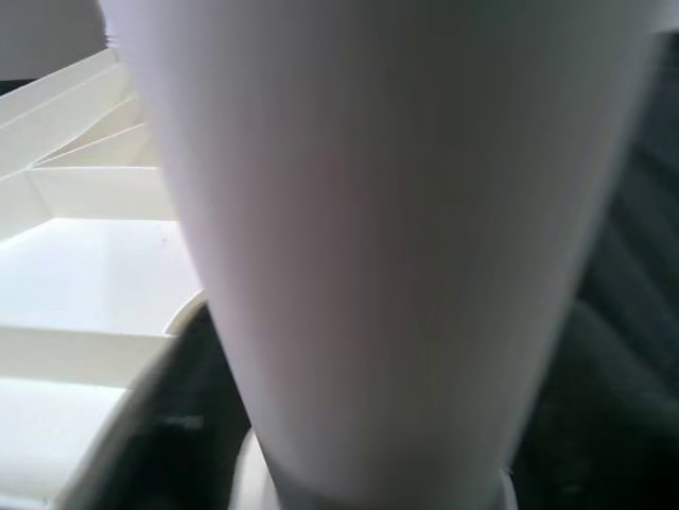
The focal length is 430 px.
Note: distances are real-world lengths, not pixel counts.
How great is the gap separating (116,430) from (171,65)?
49 millimetres

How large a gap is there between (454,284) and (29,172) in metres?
0.268

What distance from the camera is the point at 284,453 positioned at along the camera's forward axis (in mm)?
62

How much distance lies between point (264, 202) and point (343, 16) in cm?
2.2

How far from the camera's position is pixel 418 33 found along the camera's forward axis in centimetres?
4.0

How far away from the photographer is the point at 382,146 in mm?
45

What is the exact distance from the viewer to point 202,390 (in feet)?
0.197

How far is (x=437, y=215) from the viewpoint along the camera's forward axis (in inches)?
1.90

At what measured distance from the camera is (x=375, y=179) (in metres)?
0.047

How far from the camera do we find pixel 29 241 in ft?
0.734

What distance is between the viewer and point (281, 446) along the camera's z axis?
0.201 ft

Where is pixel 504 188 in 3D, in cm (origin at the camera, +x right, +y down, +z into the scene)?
(1.9, -0.7, 4.9)

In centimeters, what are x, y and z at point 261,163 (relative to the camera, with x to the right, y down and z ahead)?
(-0.9, -1.0, 4.9)

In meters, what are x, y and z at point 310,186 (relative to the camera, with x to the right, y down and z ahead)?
(-0.003, -0.007, 0.048)

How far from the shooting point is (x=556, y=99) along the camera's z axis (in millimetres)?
48

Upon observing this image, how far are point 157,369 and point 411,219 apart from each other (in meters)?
0.043
